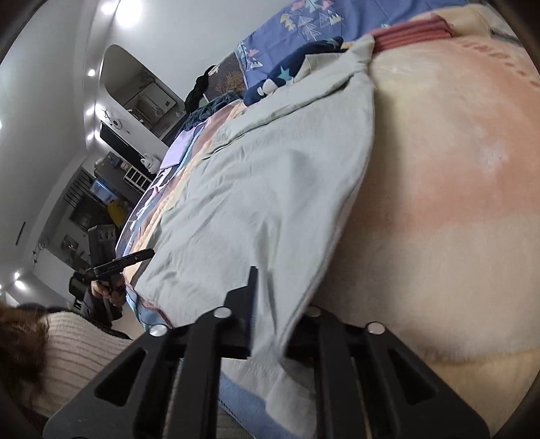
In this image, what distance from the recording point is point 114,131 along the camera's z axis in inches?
114.99

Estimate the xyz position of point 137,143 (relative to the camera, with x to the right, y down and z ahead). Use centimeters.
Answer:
(-228.1, -134.1, 294.1)

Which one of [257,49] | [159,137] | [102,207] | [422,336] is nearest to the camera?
[422,336]

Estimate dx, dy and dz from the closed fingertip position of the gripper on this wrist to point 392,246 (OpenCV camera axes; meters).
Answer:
(0.066, -0.022, -0.032)

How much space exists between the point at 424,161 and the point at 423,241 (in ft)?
0.184

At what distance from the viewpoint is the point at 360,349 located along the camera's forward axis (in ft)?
0.204

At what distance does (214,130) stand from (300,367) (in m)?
1.008

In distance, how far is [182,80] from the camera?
1.587m

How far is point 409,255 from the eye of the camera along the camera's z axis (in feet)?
0.287

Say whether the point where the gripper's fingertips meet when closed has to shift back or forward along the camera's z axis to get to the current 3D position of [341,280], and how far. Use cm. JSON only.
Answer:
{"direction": "back", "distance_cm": 2.0}

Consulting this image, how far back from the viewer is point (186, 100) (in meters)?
1.563

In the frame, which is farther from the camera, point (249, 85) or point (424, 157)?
point (249, 85)

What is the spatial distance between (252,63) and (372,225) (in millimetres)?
1384

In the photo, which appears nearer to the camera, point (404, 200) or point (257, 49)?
point (404, 200)

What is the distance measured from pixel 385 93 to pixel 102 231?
21.51 inches

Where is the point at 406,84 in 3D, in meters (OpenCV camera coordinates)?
(0.138, -0.133, 0.137)

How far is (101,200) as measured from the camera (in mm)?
3880

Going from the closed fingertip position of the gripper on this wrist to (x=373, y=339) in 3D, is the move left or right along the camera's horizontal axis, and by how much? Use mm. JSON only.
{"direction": "right", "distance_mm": 39}

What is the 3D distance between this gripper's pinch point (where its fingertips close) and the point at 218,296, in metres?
0.052

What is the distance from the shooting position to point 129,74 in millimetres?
2529

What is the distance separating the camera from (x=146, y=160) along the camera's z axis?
3.035 meters

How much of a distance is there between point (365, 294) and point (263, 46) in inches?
55.26

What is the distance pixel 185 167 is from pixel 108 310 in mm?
681

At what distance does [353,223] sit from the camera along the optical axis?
12.3cm

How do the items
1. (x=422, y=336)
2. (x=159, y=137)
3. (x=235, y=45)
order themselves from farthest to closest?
(x=159, y=137), (x=235, y=45), (x=422, y=336)

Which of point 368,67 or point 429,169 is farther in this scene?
point 368,67

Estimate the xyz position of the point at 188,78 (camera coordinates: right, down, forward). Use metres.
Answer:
(-0.757, -1.358, 1.551)
